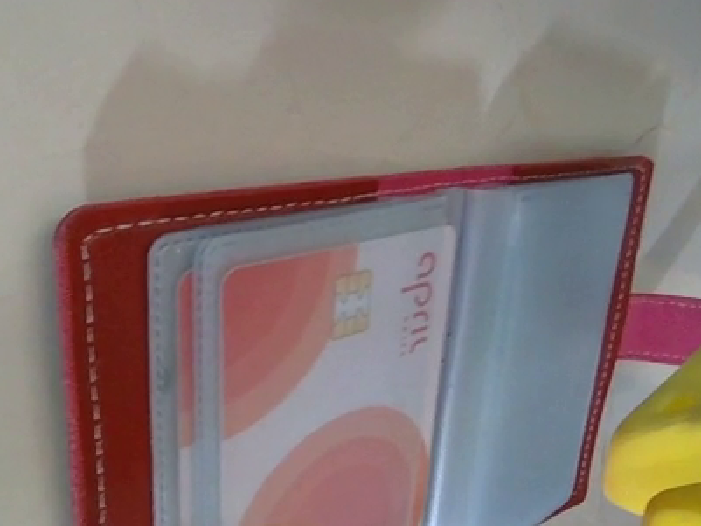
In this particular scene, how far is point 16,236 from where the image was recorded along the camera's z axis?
0.083 metres

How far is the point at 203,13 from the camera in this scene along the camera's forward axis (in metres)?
0.095

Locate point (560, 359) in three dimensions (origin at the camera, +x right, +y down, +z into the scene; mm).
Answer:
(52, 24, 176)

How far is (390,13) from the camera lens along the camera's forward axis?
12.0 centimetres

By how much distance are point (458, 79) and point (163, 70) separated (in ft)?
0.209

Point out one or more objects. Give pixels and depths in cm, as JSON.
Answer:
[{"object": "white credit card", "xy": [320, 380], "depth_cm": 11.8}]

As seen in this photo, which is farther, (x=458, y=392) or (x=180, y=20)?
(x=458, y=392)

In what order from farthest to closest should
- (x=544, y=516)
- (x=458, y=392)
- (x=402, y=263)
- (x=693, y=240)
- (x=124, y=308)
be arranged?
(x=693, y=240), (x=544, y=516), (x=458, y=392), (x=402, y=263), (x=124, y=308)

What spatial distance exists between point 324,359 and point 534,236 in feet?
0.201

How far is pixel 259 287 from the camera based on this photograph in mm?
103

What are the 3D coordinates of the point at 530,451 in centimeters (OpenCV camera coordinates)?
(4.6, 4.8, 17.8)

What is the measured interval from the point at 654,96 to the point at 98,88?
0.157 m

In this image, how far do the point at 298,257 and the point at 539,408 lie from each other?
0.095m

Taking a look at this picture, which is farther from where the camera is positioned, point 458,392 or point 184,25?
point 458,392

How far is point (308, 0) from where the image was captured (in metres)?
0.107

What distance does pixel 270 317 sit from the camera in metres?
0.106

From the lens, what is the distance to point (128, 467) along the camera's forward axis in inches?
3.77

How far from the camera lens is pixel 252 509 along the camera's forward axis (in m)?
0.114
